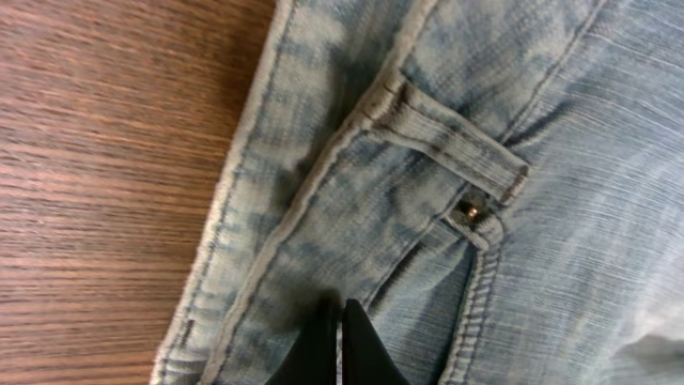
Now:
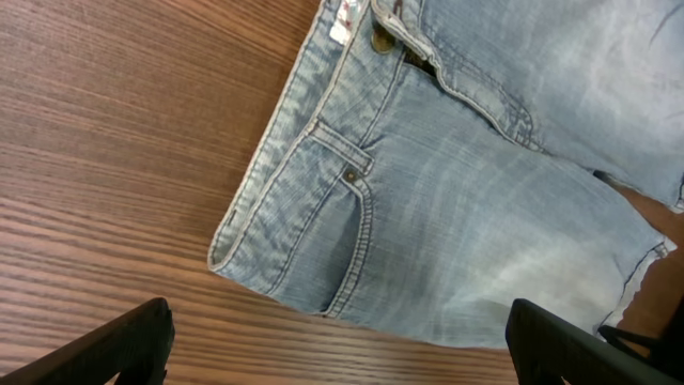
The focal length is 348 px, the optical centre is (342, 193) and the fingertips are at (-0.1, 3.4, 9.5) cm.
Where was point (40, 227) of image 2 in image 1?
out of view
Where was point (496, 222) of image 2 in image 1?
out of view
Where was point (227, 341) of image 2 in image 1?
out of view
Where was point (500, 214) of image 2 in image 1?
out of view
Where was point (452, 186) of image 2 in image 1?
[660, 189]
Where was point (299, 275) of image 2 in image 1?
out of view
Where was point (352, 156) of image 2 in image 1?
[484, 170]
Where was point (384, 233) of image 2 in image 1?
[513, 297]
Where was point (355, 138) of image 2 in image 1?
[498, 121]
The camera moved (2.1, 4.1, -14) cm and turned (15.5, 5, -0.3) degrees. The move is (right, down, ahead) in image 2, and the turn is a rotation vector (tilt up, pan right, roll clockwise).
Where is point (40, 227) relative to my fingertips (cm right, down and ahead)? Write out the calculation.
In image 1: out of view, so can't triangulate
Estimated depth: about 18.2 cm
Right of the camera: about -16.1 cm
Down from the camera: about 1.8 cm
From the fingertips = (right, down, depth) - fingertips = (-16.1, 1.8, 18.2) - (-0.1, 3.4, 9.5) = (-16.0, -1.6, 8.7) cm
Would closing now pinch that exact spot? no
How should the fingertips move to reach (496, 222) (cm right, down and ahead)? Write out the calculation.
In image 1: out of view, so can't triangulate
Estimated depth: about 30.8 cm
Right of the camera = (x - centre x) * depth / focal length = (496 - 342) * 30.8 / 348 = 13.6 cm
Down from the camera = (y - centre y) * depth / focal length = (222 - 193) * 30.8 / 348 = 2.6 cm
From the fingertips = (right, down, depth) - fingertips = (13.6, 2.6, 30.8) - (-0.1, 3.4, 9.5) = (13.7, -0.8, 21.3) cm
Would closing now pinch that exact spot? no
